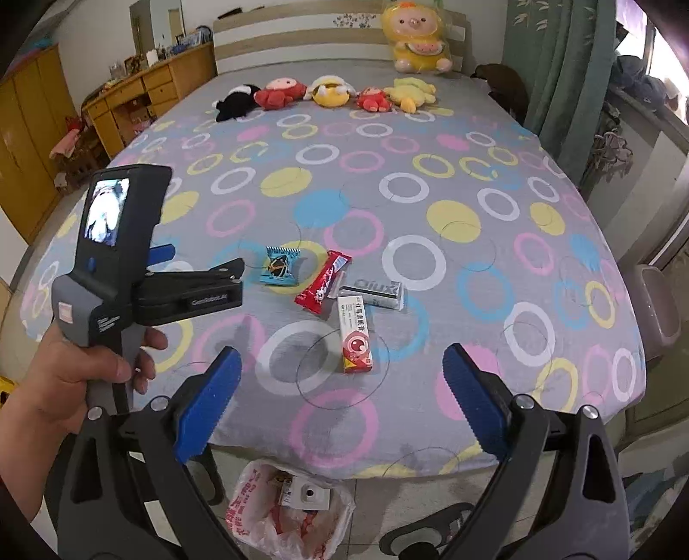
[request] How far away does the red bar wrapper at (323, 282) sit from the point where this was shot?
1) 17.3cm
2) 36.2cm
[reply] 2) 36.2cm
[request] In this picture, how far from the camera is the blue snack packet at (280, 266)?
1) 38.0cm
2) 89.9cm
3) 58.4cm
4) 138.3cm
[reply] 1) 38.0cm
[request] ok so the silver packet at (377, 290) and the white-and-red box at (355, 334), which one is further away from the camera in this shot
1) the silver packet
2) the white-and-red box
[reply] 1) the silver packet
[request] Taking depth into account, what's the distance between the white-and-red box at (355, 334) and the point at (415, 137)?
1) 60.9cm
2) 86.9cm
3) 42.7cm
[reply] 1) 60.9cm
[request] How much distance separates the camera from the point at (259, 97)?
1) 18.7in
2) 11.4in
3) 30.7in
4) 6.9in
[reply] 3) 30.7in
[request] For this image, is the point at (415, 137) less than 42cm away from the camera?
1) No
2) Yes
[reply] 1) No
